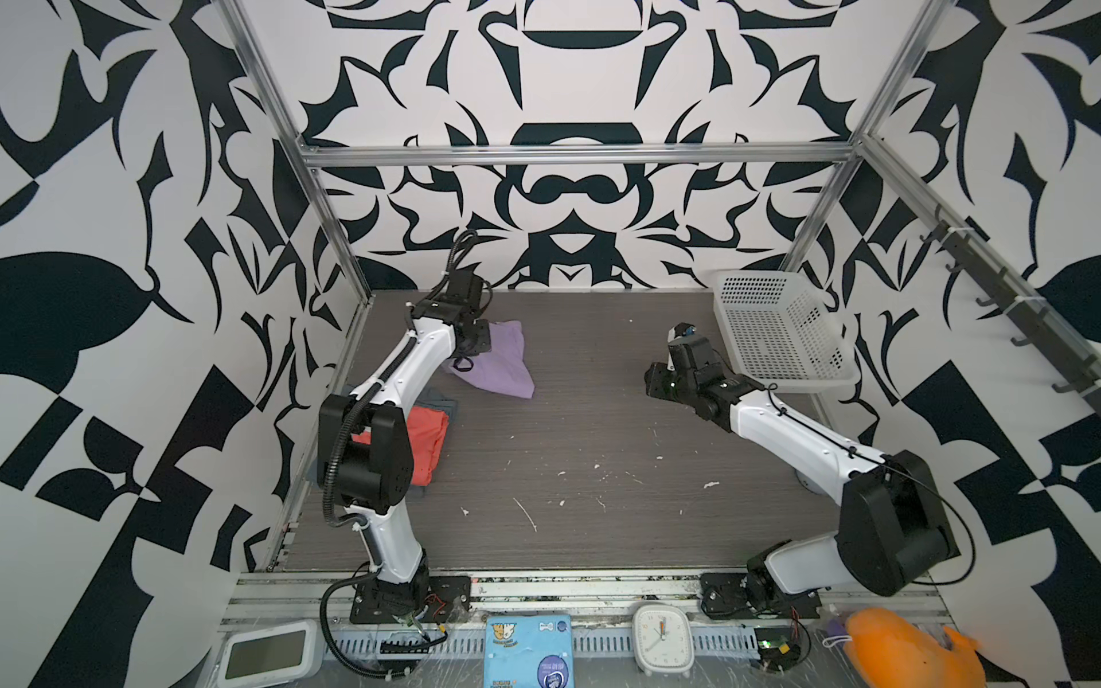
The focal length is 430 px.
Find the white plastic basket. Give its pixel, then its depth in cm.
(779, 333), 113.9 cm
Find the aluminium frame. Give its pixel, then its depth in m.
(859, 152), 0.914 m
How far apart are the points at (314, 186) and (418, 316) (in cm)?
58.3
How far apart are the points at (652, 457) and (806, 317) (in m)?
0.566
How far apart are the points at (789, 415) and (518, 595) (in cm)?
55.0
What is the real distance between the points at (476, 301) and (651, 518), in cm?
53.5
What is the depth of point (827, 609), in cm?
73.6
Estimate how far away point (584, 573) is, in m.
0.788
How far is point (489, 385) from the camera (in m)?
0.935
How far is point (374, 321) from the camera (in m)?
1.203
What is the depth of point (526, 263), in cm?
122.4
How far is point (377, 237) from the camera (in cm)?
114.0
